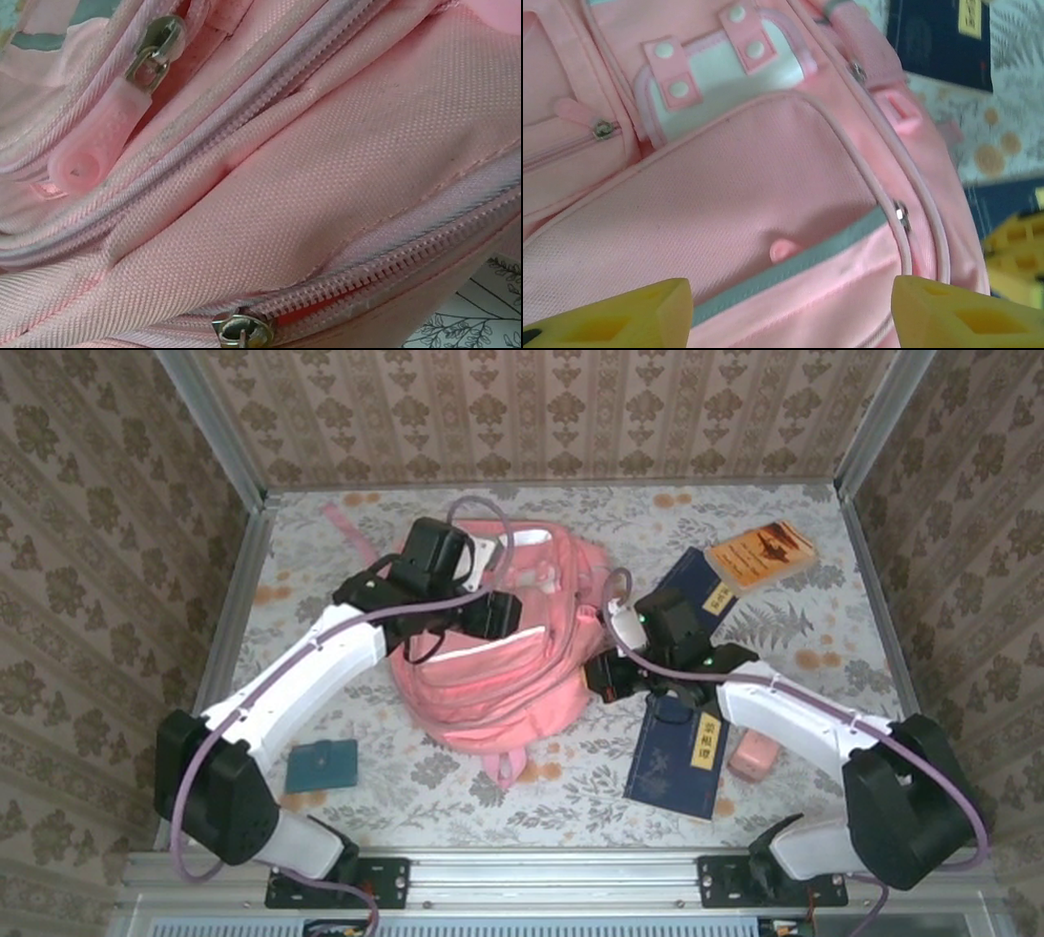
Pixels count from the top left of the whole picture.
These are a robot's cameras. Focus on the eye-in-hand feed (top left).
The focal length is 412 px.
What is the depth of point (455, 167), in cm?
8.0
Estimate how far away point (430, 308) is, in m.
0.106
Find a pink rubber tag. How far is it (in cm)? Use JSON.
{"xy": [98, 141], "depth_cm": 9.3}
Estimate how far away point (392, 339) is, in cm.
10.8
